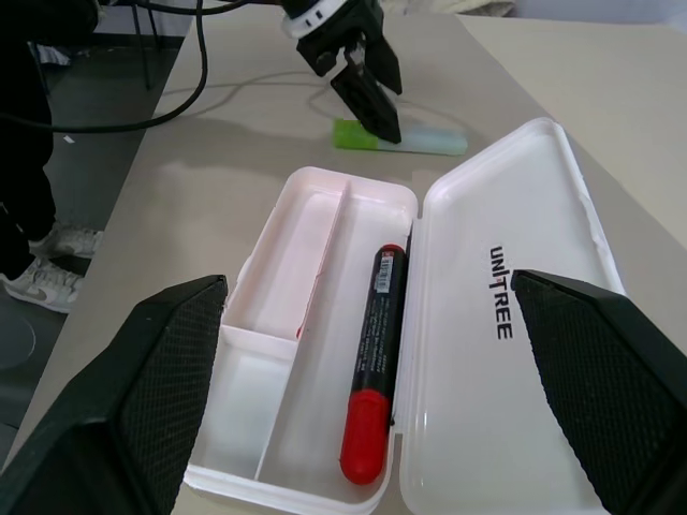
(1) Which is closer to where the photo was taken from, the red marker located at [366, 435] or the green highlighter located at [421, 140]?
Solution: the red marker
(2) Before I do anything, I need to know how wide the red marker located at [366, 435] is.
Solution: 0.020 metres
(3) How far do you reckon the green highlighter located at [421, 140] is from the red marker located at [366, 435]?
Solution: 0.266 metres
